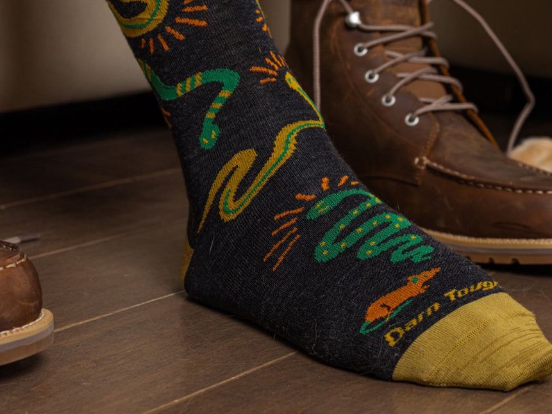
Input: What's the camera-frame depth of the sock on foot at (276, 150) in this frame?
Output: 854 millimetres from the camera.
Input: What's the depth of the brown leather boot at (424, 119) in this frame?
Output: 1006 millimetres from the camera.
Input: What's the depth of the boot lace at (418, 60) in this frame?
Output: 1034 millimetres from the camera.
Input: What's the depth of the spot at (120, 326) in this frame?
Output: 848 millimetres from the camera.
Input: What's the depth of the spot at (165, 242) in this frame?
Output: 1017 millimetres from the camera.
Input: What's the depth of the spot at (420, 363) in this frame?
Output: 773 millimetres from the camera.
